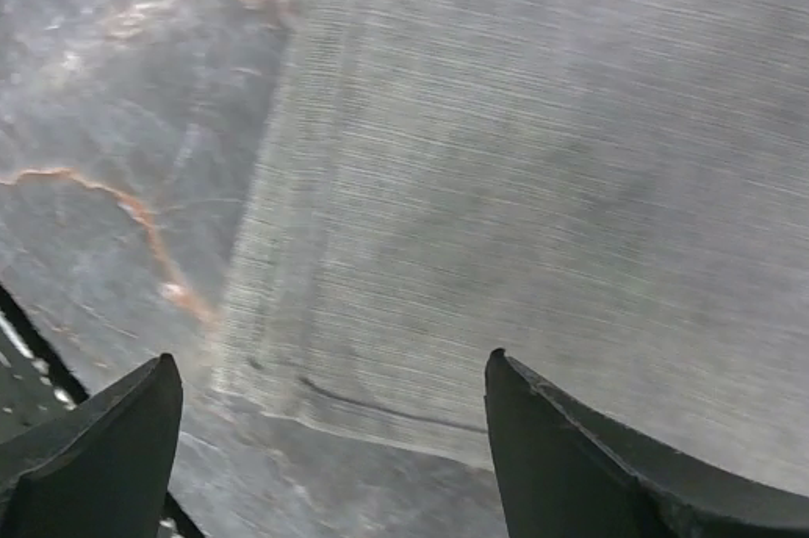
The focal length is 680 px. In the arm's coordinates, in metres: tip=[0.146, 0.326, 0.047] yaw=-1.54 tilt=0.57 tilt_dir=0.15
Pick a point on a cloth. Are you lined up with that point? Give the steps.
Cloth: pixel (634, 147)
Going straight down, the gripper lands at: (345, 310)
Error right in the picture ≈ 0.070 m
Error up in the picture ≈ 0.045 m
Picture right, in the arm's axes = (cos(yaw), sin(yaw)) = (cos(-1.54), sin(-1.54)) = (0.031, -1.000)
Picture up, in the arm's axes = (-sin(yaw), cos(yaw)) = (1.000, 0.031)
Move = error right × picture right + error up × picture up = 0.070 × (0.031, -1.000) + 0.045 × (1.000, 0.031) = (0.047, -0.069) m
Goal = tip + move = (0.146, 0.326) + (0.047, -0.069) = (0.193, 0.257) m
Distance to move = √(0.047² + (-0.069)²) = 0.083 m
Lined up (within 0.02 m)? 0.083 ≥ 0.02, so no
